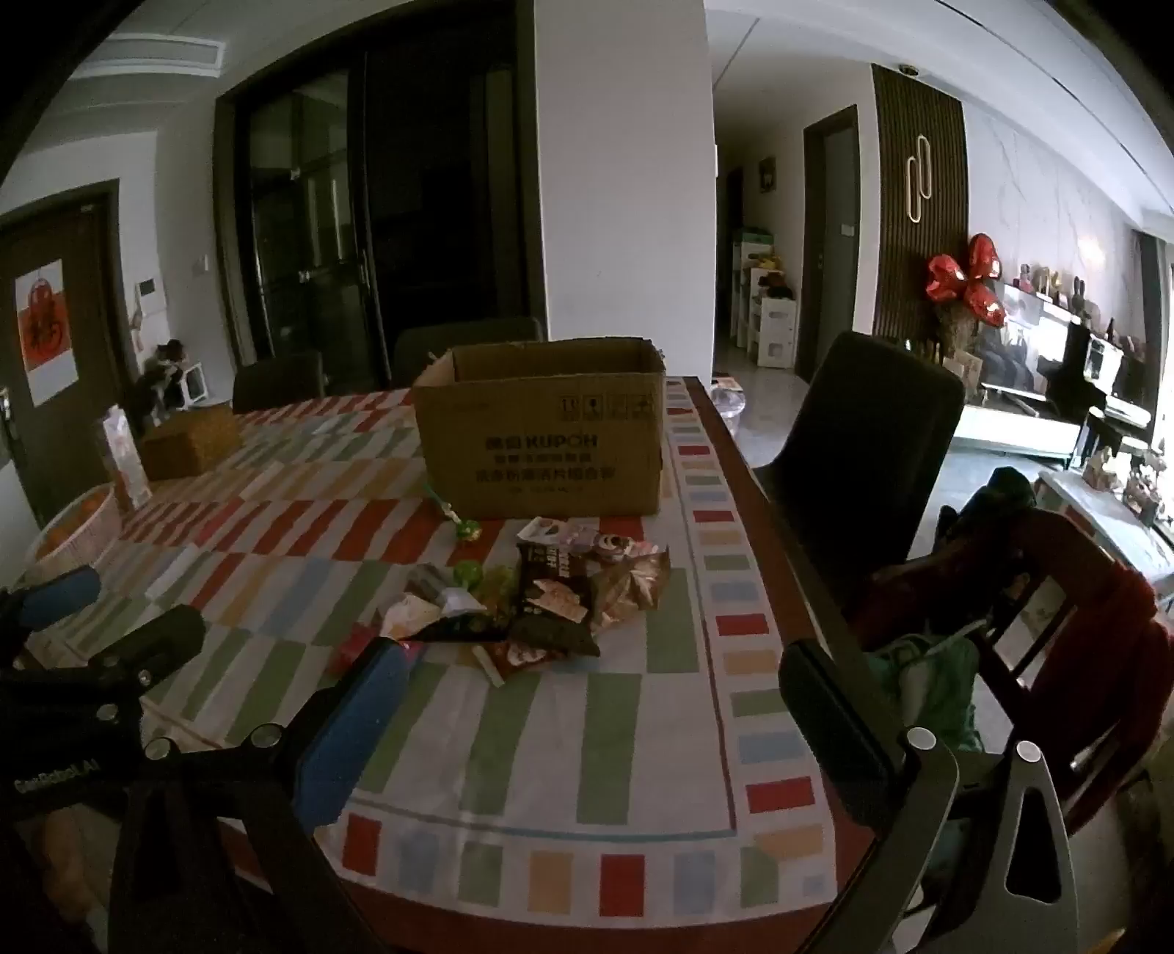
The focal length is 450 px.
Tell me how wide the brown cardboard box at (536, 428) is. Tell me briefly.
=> The brown cardboard box at (536, 428) has a width of 226 mm.
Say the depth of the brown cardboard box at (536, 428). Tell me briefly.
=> The depth of the brown cardboard box at (536, 428) is 401 mm.
